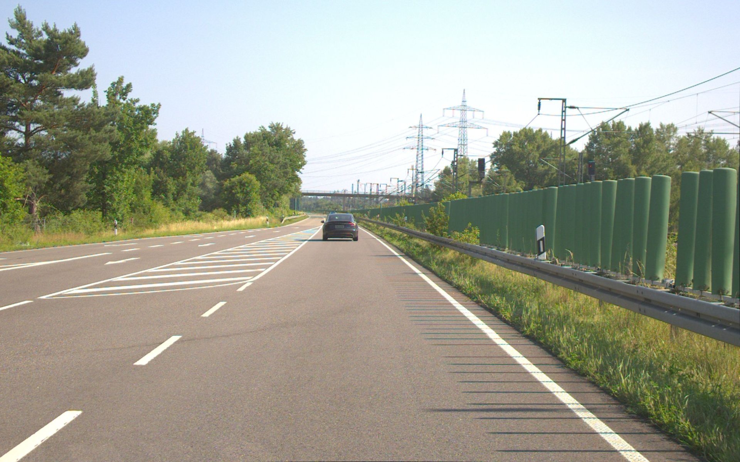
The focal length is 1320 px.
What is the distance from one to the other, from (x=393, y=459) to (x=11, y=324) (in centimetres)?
1023

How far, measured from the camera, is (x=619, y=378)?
11.5m

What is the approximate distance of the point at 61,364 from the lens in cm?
1296

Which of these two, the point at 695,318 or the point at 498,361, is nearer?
the point at 695,318

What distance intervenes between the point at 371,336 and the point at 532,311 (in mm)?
3606

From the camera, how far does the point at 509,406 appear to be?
10.4 metres

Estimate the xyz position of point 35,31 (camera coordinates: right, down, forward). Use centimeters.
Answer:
(-1762, -1027, 7004)

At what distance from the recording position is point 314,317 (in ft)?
61.6

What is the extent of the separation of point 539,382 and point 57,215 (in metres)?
64.4

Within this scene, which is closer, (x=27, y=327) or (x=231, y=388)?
(x=231, y=388)

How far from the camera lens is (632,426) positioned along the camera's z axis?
9.41 metres

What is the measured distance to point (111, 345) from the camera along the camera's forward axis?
15025 mm

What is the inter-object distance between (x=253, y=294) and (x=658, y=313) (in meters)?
11.2

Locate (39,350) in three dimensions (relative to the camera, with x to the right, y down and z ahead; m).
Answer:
(-3.57, 1.34, 14.37)

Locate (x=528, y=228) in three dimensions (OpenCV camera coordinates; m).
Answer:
(3.27, 0.04, 26.88)

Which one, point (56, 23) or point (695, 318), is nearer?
point (695, 318)

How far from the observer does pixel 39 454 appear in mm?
8302

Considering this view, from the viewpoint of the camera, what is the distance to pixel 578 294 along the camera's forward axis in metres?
20.0

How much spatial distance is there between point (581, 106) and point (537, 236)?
50.7 meters

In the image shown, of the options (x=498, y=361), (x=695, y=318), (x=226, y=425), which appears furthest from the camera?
(x=498, y=361)

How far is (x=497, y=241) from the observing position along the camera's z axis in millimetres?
32407

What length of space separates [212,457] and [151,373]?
416 cm

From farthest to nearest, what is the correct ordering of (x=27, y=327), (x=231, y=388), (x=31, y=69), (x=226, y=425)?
(x=31, y=69) → (x=27, y=327) → (x=231, y=388) → (x=226, y=425)
